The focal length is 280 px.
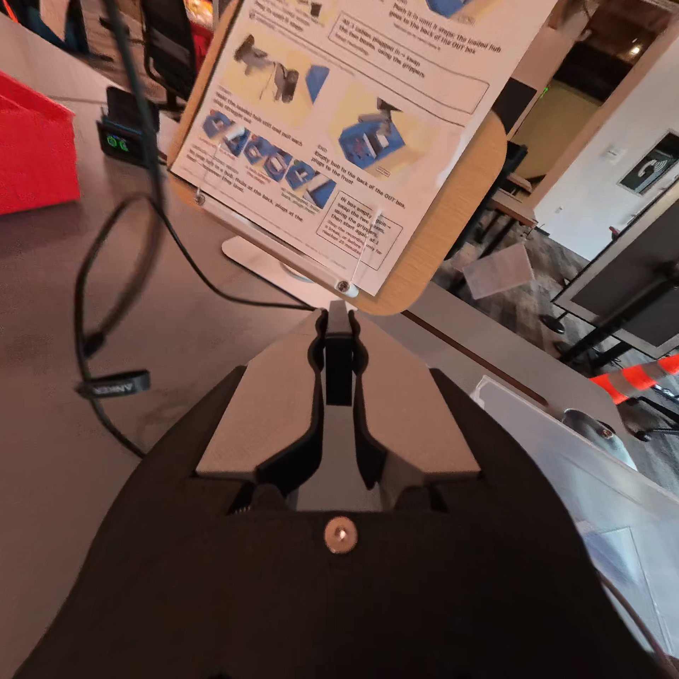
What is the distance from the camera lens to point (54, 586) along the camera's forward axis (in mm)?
163

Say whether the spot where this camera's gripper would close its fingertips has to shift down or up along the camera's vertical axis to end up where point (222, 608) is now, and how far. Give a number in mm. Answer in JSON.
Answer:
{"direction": "down", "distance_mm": 53}

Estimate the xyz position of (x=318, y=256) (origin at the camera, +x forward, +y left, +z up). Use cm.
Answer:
(32.2, 2.4, 9.4)

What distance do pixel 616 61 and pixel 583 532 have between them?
26.226 feet

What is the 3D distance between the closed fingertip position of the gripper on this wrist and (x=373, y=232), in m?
0.20

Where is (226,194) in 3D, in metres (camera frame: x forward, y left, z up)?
(0.327, 0.130, 0.166)

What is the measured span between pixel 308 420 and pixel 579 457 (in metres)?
0.31

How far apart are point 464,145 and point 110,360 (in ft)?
1.30

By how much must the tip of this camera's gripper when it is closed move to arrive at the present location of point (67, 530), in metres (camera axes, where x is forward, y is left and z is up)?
(0.026, 0.171, -0.134)

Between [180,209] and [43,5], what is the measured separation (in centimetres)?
431.3

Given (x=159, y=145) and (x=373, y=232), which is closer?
(x=373, y=232)

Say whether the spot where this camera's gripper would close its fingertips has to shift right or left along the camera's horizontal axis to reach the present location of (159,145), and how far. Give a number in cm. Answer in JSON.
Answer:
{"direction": "left", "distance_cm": 36.7}

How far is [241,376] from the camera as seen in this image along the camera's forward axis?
9.1 centimetres

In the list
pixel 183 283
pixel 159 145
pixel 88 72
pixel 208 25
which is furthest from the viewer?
pixel 208 25

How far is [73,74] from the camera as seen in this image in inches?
26.18

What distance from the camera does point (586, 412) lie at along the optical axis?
0.48 metres

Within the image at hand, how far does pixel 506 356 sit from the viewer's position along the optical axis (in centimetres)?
51.2

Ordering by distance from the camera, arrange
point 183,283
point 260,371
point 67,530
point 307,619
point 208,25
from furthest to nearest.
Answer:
point 208,25, point 183,283, point 67,530, point 260,371, point 307,619

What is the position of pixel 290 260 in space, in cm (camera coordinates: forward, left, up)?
(31.3, 5.4, 8.7)

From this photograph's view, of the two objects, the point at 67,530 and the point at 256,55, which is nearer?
the point at 67,530

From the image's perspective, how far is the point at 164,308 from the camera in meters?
0.32

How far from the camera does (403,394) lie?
8.5cm

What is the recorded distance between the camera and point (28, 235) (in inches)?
12.53

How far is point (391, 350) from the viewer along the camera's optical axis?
0.10 m

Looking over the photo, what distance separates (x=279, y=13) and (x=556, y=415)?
2.066 ft

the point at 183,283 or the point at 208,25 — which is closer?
the point at 183,283
